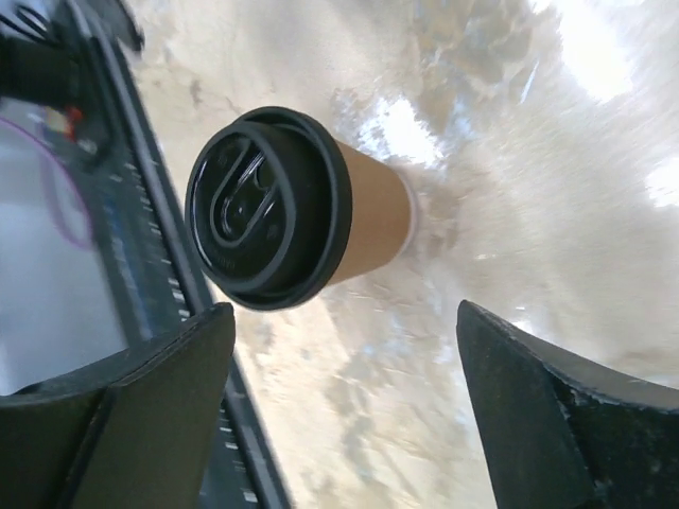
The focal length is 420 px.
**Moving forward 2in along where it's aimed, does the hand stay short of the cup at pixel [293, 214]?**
No

